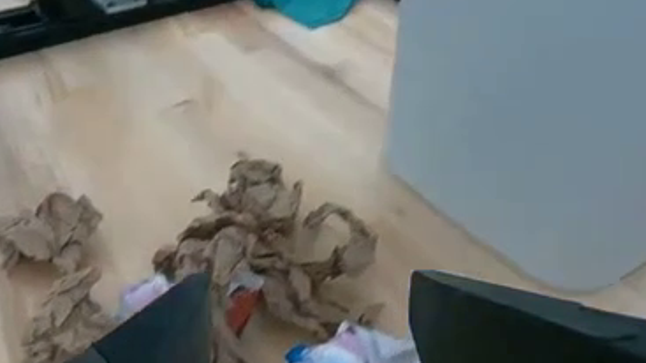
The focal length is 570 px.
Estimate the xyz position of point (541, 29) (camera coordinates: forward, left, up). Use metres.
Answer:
(0.305, -0.109, 0.077)

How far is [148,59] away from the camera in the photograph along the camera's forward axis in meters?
0.56

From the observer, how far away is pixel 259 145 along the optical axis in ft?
1.53

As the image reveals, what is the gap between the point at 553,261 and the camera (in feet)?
1.20

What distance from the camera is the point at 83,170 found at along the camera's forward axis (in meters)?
0.43

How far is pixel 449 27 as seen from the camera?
354mm

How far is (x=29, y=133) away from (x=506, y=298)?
0.47 metres

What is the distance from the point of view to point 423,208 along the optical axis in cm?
42.4

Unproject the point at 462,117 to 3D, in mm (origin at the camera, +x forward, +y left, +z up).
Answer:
(373, -86, 40)

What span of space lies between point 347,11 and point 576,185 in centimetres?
41.5

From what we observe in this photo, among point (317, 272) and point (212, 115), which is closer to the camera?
point (317, 272)

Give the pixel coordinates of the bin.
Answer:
[557,69]

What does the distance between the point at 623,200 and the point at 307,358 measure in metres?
0.19

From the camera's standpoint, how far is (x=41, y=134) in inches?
17.94

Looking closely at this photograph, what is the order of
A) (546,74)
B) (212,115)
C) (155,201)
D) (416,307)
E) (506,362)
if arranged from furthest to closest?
(212,115) → (155,201) → (546,74) → (416,307) → (506,362)

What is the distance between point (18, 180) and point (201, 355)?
385mm

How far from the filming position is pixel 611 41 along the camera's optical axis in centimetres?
28.0

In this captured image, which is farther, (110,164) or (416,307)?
(110,164)
